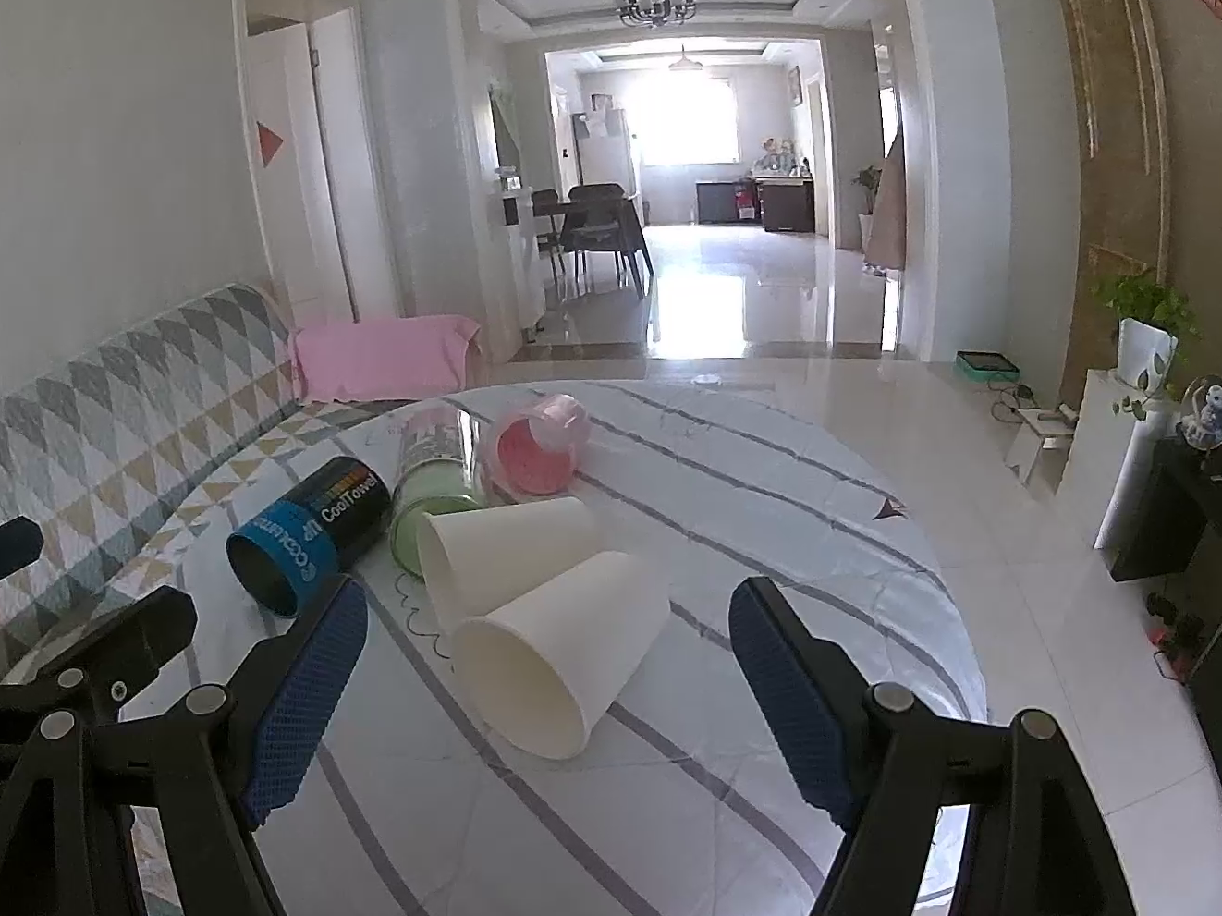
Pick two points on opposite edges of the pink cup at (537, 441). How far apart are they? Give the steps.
Actual size: about 6.4 cm
Edges: (500, 425), (579, 459)
Size in pixels = sqrt((579 - 500)^2 + (459 - 425)^2) = 86 px
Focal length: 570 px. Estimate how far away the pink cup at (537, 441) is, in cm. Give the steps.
Depth = focal length * actual size / size in pixels = 570 * 6.4 / 86 = 42.4 cm
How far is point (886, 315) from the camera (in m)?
3.09
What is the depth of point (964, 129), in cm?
181.8
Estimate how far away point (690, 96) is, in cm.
478.7
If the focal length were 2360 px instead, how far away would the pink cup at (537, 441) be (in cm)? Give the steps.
Depth = focal length * actual size / size in pixels = 2360 * 6.4 / 86 = 175.6 cm
